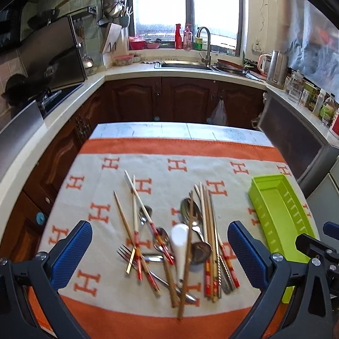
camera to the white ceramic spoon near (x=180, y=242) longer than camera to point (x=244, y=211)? Nope
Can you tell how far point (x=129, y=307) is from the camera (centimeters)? 18.4 centimeters
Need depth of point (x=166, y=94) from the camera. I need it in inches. 37.3 inches
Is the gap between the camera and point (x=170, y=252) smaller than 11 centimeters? Nope
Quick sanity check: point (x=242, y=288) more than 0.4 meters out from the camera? Nope
